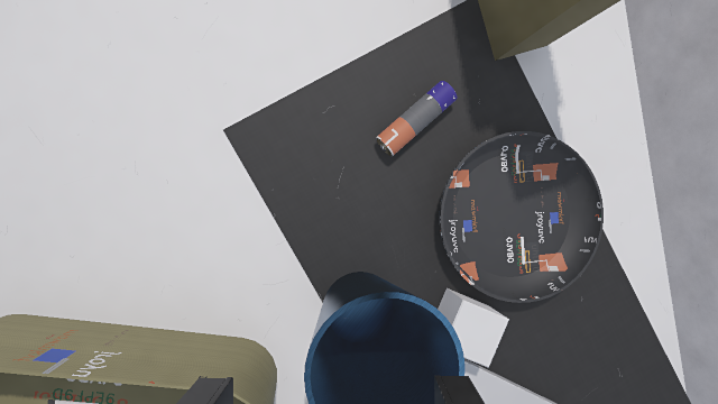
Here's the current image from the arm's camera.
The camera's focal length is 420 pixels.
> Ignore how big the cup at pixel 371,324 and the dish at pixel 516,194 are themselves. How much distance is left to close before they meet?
Roughly 4 cm
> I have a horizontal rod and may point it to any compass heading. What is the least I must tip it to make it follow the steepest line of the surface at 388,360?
Roughly 84 degrees
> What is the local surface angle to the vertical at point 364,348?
Roughly 7 degrees
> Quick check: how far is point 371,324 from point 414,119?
Roughly 16 cm
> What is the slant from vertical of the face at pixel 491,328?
Roughly 90 degrees
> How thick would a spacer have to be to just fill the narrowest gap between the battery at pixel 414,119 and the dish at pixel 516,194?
Roughly 4 cm
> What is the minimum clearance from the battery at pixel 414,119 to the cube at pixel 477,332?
Roughly 11 cm
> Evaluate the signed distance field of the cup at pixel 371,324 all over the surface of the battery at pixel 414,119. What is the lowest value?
Roughly 9 cm
